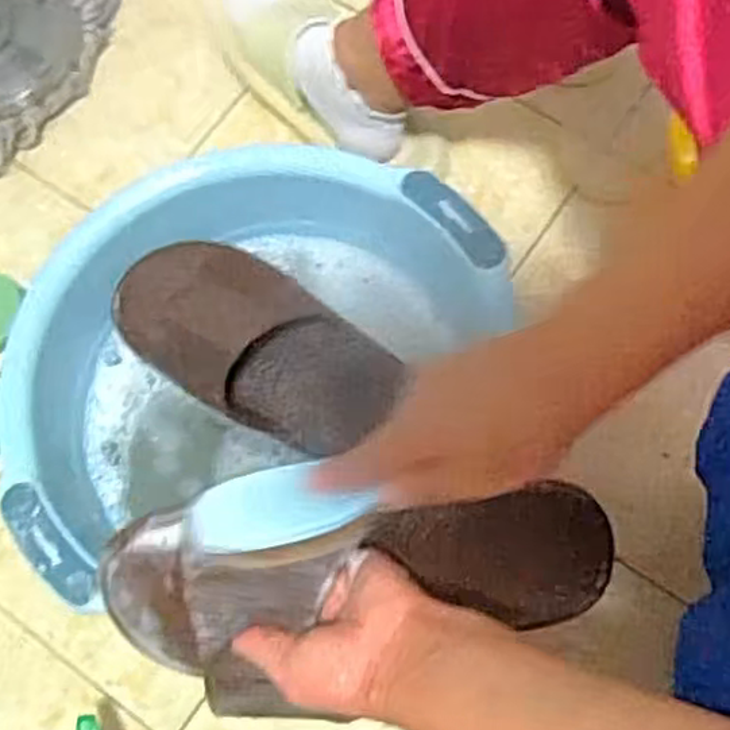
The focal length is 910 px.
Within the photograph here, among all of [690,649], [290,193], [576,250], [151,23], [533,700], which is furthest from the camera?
[151,23]

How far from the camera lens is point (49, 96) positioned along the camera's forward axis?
85.8cm

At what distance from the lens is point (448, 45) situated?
66.0cm

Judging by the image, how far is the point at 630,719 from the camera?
0.315m

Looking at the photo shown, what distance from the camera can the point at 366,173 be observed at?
0.683 meters

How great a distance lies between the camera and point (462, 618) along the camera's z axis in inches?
16.14

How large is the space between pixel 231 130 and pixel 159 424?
0.319 metres

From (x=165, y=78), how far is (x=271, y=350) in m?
0.372

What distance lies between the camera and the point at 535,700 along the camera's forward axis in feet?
1.125

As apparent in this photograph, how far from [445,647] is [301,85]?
576 mm

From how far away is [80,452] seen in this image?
2.298 ft

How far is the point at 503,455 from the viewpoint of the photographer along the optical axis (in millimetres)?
407

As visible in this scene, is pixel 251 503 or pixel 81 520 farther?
pixel 81 520

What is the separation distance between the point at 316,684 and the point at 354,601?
0.162 feet

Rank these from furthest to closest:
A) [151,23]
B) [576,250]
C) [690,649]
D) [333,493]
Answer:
1. [151,23]
2. [576,250]
3. [690,649]
4. [333,493]

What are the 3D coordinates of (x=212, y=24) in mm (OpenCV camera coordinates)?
(-146, -326, 893)

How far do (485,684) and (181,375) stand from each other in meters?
0.370

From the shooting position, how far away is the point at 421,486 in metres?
0.434

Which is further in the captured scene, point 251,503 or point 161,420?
point 161,420

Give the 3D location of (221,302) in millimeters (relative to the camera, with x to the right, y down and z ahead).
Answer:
(-101, -43, 648)

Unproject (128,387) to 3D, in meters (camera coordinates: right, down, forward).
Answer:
(-0.187, 0.019, 0.722)

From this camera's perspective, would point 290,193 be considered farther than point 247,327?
Yes

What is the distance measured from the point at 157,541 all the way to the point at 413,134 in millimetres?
482
